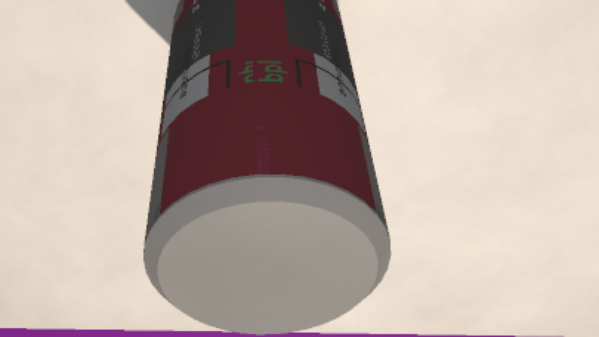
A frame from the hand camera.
The can at x=262, y=157 appears at a camera distance of 15.2 cm.
From where the picture was taken, the surface at x=157, y=65 is about 26.3 cm away.
The surface at x=371, y=52 appears at a camera distance of 26.7 cm.
The distance from the camera to the surface at x=346, y=330 minus the distance to the surface at x=126, y=25 comes out to 16.8 cm.
